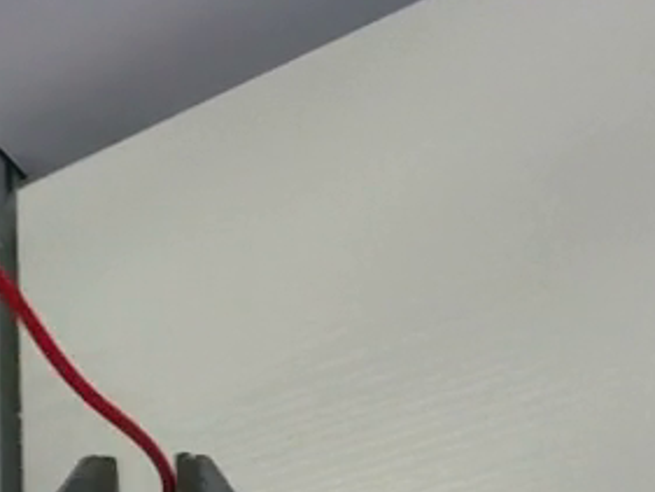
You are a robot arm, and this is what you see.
range to the spot at x=220, y=87: 54.8 cm
dist the spot at x=33, y=371 to the spot at x=103, y=124: 16.4 cm
the spot at x=85, y=325 depth value: 44.6 cm
